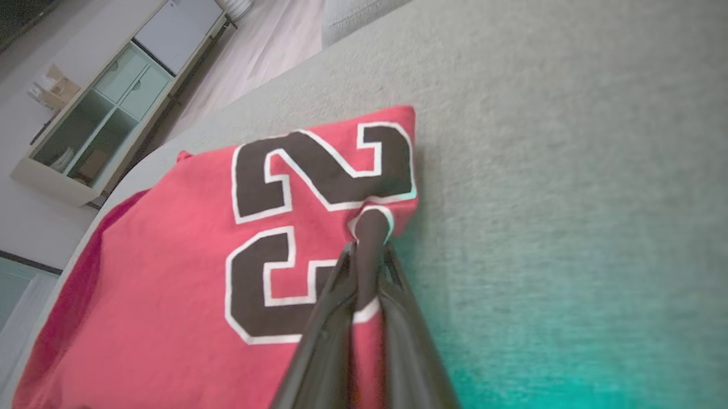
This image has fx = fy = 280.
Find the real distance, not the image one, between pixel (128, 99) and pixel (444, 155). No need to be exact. 91 inches
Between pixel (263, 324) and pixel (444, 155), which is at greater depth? pixel (444, 155)
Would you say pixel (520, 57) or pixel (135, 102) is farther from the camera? pixel (135, 102)
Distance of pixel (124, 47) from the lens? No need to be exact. 66 inches
